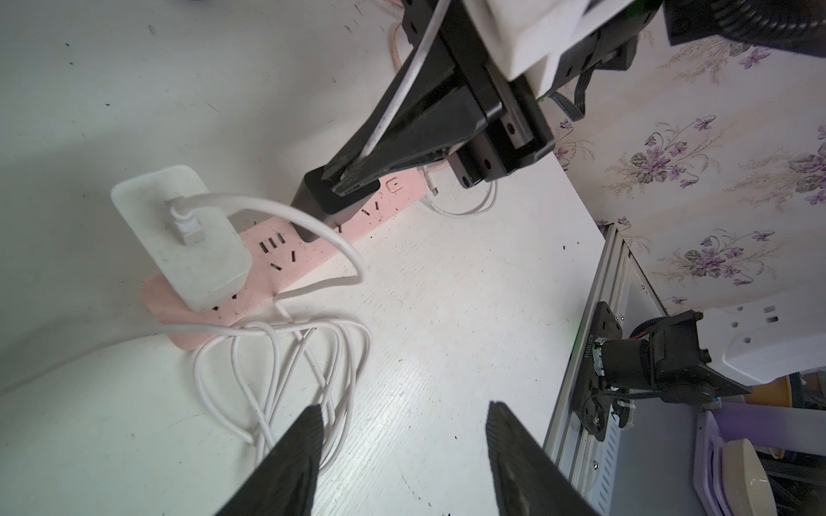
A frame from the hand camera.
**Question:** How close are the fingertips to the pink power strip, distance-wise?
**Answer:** Approx. 14.3 centimeters.

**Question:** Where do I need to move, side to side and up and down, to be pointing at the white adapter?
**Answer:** Left by 8.9 centimeters, up by 2.7 centimeters.

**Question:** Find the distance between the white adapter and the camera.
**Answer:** Approx. 12.6 centimeters.

